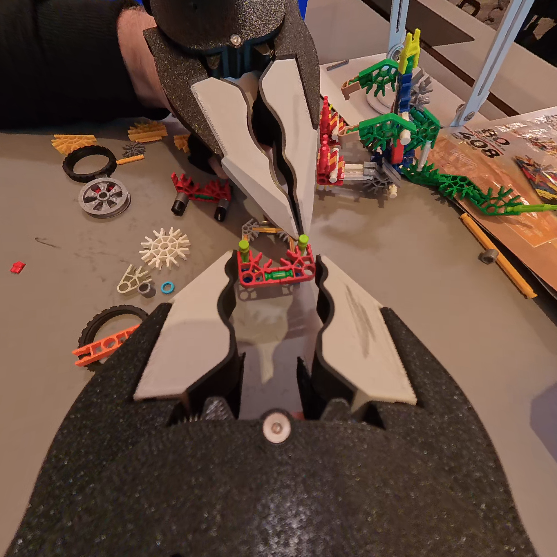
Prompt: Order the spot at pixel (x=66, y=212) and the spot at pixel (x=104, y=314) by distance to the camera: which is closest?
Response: spot at pixel (x=104, y=314)

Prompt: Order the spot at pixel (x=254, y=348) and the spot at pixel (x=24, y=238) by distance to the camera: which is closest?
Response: spot at pixel (x=254, y=348)

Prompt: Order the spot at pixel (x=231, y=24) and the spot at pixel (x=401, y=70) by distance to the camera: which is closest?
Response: spot at pixel (x=231, y=24)

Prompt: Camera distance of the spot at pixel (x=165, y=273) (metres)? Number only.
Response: 0.183

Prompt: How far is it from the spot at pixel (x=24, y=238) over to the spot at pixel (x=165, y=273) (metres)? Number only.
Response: 0.120

